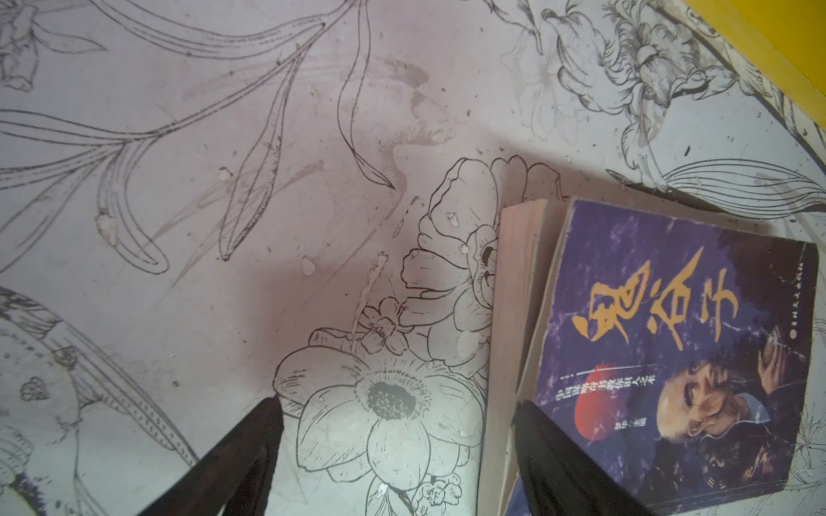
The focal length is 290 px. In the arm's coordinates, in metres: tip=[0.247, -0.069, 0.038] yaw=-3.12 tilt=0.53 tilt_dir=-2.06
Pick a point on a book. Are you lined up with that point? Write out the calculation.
Book: at (652, 336)
Going straight down, the gripper lands at: (373, 376)
Offset right in the image ≈ 0.133 m
Offset up in the image ≈ 0.011 m
Image right, in the arm's axes = (cos(yaw), sin(yaw)) = (cos(-3.12), sin(-3.12)) = (-1.000, -0.022)
Image up, in the arm's axes = (-sin(yaw), cos(yaw)) = (0.022, -1.000)
Move = offset right × image right + offset up × image up = 0.133 × (-1.000, -0.022) + 0.011 × (0.022, -1.000) = (-0.133, -0.014) m
Target = tip + move = (0.247, -0.069) + (-0.133, -0.014) = (0.114, -0.083) m
Length of the move = √((-0.133)² + (-0.014)²) = 0.134 m
Lined up (within 0.02 m)? 0.134 ≥ 0.02, so no
